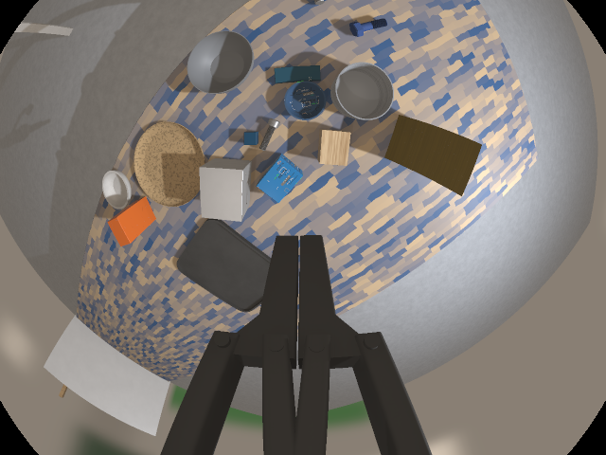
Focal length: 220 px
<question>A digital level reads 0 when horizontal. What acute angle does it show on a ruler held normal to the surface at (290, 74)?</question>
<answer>90 degrees</answer>
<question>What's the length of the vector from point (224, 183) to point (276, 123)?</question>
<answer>121 millimeters</answer>
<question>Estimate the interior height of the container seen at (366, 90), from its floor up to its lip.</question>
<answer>53 millimeters</answer>
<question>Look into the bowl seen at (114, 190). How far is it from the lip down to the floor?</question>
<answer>22 millimeters</answer>
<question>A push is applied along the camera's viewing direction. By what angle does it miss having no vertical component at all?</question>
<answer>61 degrees</answer>
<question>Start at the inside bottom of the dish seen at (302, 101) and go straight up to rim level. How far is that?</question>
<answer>18 millimeters</answer>
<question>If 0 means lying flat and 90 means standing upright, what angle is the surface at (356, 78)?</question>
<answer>0 degrees</answer>
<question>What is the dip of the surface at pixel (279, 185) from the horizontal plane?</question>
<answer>0 degrees</answer>
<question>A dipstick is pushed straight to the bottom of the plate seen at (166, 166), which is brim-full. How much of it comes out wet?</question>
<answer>13 millimeters</answer>
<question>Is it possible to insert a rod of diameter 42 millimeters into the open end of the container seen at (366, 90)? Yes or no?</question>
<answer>yes</answer>
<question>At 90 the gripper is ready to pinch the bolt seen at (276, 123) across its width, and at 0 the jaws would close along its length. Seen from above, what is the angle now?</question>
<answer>64 degrees</answer>
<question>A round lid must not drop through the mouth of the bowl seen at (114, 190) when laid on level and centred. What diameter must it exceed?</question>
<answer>79 millimeters</answer>
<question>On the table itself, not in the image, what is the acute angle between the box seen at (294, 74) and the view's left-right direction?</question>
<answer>4 degrees</answer>
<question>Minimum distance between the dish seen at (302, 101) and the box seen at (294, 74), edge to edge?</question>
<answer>6 millimeters</answer>
